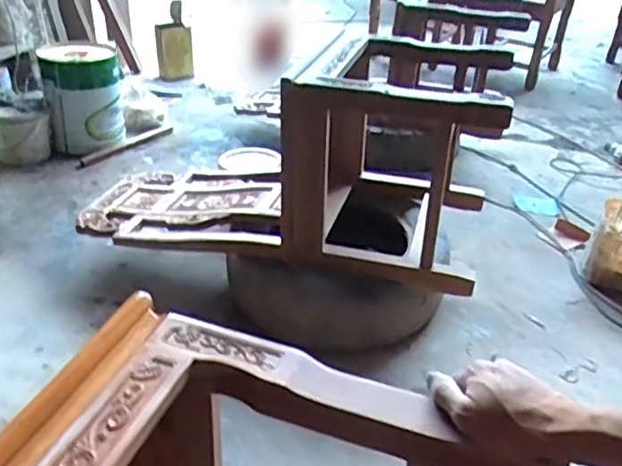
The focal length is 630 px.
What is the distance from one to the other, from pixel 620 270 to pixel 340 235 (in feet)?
2.33

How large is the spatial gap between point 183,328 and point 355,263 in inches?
28.82

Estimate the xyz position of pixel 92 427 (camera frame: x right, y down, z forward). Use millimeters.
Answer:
(-174, 155, 501)

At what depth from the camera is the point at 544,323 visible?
4.801 feet

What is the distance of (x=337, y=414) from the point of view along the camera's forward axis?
54.7 cm

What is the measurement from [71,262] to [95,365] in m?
1.13

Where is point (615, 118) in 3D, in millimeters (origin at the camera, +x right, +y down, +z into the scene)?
(1153, -434, 2379)

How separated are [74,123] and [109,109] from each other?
0.16 meters

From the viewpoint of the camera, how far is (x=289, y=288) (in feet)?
4.44

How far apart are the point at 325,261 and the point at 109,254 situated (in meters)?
0.64

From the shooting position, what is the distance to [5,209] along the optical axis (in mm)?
1788

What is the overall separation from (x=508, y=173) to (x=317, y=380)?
1711mm

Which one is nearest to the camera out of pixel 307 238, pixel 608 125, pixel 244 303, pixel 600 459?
pixel 600 459

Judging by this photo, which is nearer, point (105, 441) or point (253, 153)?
point (105, 441)

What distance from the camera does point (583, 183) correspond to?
2088 mm

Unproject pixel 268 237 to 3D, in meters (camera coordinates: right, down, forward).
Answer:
(-0.091, 0.011, 1.352)

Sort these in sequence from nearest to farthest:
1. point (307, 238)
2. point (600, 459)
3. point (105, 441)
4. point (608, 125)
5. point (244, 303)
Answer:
point (600, 459), point (105, 441), point (307, 238), point (244, 303), point (608, 125)

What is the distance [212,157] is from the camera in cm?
213.4

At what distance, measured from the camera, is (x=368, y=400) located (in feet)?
1.81

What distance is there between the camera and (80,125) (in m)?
2.05

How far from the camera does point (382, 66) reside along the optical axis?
254.0 centimetres

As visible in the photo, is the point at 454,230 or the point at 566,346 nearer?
the point at 566,346

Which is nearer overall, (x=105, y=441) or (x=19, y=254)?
(x=105, y=441)
